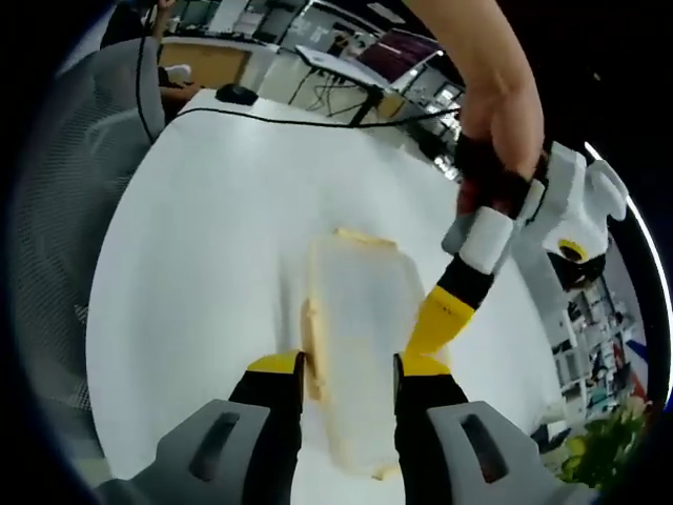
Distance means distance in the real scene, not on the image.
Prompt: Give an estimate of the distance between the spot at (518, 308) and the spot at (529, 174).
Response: ~63 cm.

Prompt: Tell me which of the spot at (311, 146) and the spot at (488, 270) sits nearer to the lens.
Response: The spot at (488, 270).

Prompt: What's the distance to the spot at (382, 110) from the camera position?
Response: ~405 cm.

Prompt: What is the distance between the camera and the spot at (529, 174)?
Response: ~9 cm.

